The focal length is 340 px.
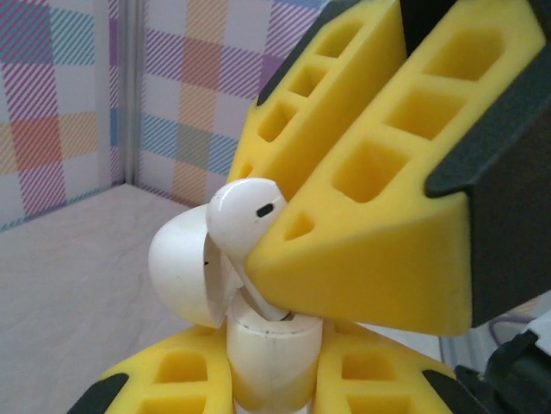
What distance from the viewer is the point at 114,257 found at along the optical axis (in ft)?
1.806

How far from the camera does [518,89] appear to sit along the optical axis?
42 mm

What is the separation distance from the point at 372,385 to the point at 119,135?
2.739 feet

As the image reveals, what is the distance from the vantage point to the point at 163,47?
70.3cm

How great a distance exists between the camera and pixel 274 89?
0.086 m

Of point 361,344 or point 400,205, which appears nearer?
point 400,205

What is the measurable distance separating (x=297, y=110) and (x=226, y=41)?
65.9cm

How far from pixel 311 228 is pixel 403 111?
0.081 ft

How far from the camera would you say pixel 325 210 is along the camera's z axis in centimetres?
5.4

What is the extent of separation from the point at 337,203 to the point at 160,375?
4.5 cm

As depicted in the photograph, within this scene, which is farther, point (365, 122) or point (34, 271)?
point (34, 271)

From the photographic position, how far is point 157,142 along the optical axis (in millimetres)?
791

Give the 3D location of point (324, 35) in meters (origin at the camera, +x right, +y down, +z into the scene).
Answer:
(0.013, -0.042, 0.082)

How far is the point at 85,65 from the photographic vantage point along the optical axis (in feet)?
2.114

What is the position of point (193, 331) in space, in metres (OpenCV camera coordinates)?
(-0.017, 0.027, 0.073)

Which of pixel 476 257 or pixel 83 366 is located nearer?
pixel 476 257

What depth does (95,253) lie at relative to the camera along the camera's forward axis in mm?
550
